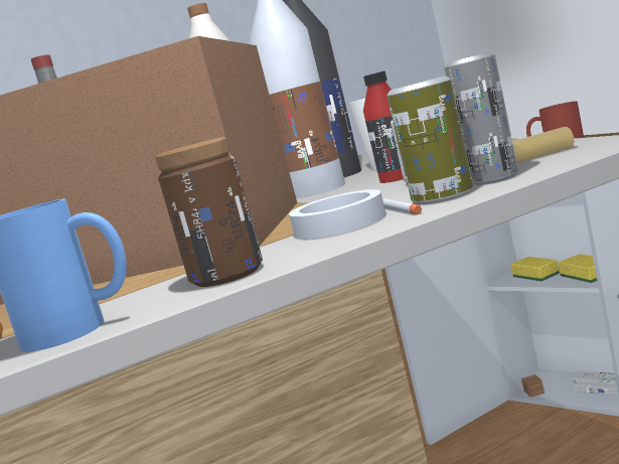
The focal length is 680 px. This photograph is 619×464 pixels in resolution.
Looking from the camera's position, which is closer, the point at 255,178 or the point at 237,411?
the point at 255,178

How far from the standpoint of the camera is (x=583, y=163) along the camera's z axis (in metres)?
0.72

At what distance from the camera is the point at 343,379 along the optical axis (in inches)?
57.92

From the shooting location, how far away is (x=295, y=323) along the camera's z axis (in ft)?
4.64

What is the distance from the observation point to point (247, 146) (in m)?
0.75

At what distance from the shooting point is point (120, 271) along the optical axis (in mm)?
547

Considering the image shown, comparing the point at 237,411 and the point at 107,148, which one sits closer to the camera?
the point at 107,148

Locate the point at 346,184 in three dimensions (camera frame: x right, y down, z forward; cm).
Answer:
(5.5, -7.0, 101.2)

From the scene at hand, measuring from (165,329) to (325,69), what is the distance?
642mm

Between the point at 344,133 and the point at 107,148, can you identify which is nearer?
the point at 107,148

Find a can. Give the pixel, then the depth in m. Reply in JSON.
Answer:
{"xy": [483, 118], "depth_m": 0.718}

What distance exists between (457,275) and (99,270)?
1.17 m

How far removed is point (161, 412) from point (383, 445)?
0.52 m

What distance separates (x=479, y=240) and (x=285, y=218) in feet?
3.38

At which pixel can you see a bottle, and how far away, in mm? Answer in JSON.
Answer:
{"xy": [380, 128], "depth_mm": 910}

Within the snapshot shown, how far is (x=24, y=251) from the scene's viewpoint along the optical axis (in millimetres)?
515

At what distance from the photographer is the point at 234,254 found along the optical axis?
0.59 m

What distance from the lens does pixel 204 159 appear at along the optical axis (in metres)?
0.57

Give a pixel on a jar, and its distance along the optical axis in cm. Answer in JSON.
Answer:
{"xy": [208, 212], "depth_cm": 57.7}

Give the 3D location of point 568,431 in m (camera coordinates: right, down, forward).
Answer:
(0.607, 0.468, 1.636)
